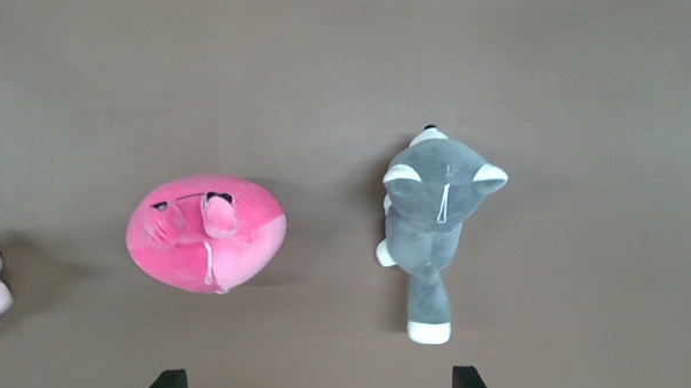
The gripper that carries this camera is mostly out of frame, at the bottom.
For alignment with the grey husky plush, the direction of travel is right.
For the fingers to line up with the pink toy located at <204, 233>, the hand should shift 143 mm to the left.
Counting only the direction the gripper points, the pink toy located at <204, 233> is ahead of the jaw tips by 322 mm.
